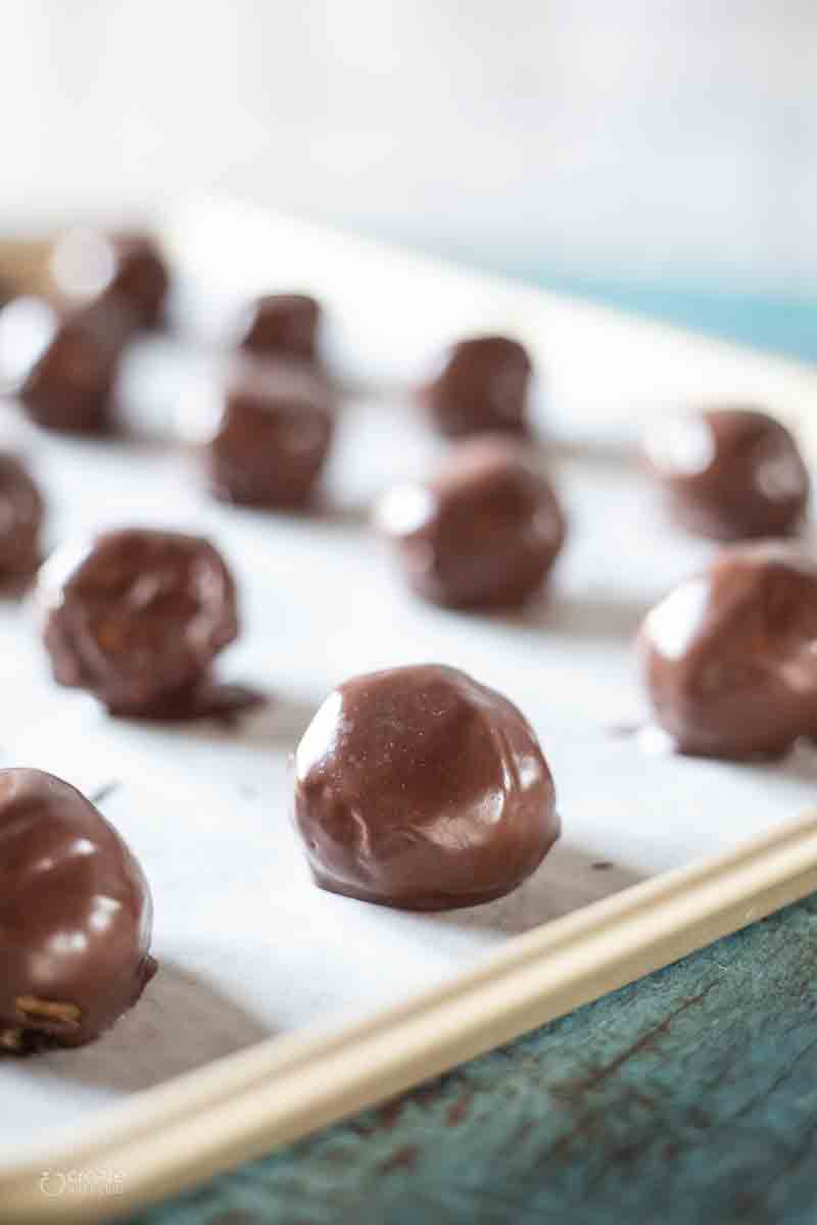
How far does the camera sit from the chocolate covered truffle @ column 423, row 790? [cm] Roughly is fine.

36

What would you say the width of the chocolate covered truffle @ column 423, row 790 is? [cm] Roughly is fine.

3

